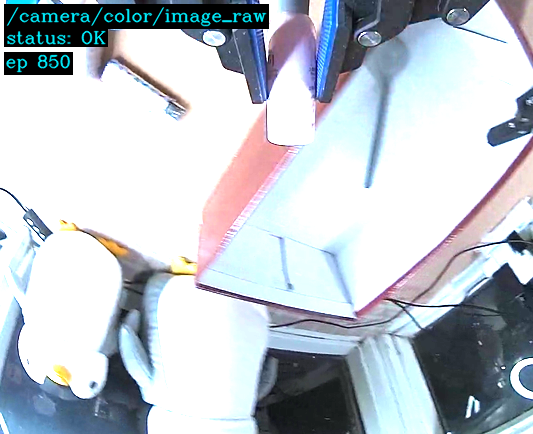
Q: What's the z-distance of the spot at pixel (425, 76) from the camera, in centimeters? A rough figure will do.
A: Around 23cm
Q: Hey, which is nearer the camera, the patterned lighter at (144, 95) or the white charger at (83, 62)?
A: The white charger
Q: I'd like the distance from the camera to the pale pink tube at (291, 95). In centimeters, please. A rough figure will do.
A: Around 10cm
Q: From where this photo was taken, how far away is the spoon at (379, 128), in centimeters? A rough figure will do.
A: Around 26cm
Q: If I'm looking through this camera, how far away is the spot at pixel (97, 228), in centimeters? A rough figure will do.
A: Around 33cm
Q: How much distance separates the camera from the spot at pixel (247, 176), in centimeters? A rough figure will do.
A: Around 21cm
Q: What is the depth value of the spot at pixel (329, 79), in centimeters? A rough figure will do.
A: Around 9cm
